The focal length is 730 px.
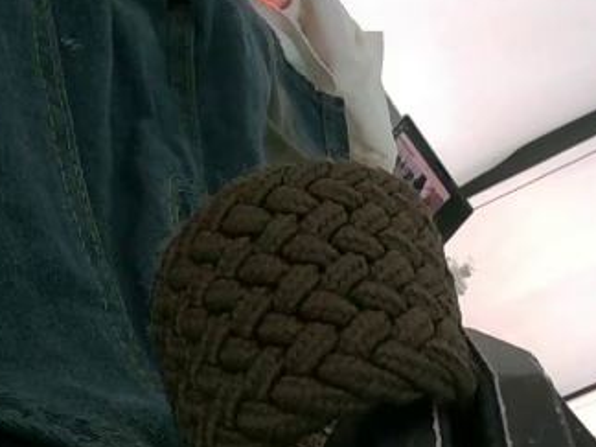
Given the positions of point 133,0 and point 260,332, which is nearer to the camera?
point 260,332

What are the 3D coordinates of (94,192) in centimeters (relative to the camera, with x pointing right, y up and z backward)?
(-5.6, 0.8, -21.1)

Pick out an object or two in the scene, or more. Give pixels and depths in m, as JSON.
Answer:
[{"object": "braided belt", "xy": [313, 311], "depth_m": 0.075}]

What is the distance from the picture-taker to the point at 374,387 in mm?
71

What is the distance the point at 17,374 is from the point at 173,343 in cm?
8.0

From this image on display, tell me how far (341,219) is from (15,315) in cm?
10.2

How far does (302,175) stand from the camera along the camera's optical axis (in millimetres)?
86

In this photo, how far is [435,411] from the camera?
0.236ft

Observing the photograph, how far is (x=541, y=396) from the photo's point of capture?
0.07 metres

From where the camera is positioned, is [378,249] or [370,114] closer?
[378,249]

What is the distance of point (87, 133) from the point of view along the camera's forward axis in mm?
223

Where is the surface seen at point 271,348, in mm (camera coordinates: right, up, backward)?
(-3, -13, -75)

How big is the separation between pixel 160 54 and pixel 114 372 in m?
0.17

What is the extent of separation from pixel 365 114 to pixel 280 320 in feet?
1.98

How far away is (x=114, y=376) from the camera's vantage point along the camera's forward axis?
0.568ft

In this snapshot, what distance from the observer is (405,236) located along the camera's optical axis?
0.275 ft

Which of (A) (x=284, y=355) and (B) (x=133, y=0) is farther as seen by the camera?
(B) (x=133, y=0)

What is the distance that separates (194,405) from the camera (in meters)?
0.08
